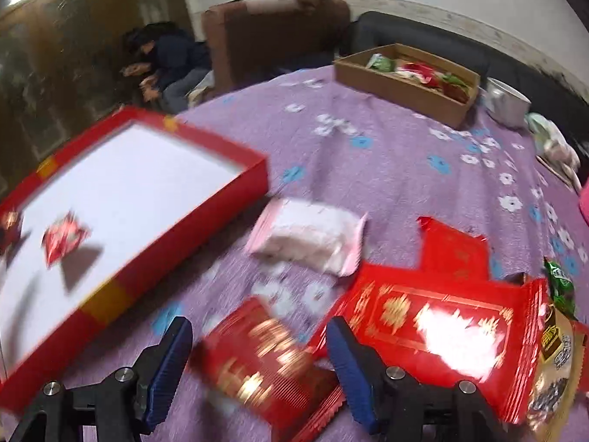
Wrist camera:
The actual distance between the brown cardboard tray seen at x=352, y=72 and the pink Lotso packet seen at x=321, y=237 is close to 0.301 meters.
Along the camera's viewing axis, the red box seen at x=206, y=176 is 0.207 meters out.
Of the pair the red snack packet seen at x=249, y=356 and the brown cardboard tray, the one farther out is the brown cardboard tray.
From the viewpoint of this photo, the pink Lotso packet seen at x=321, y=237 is 0.147 meters away.
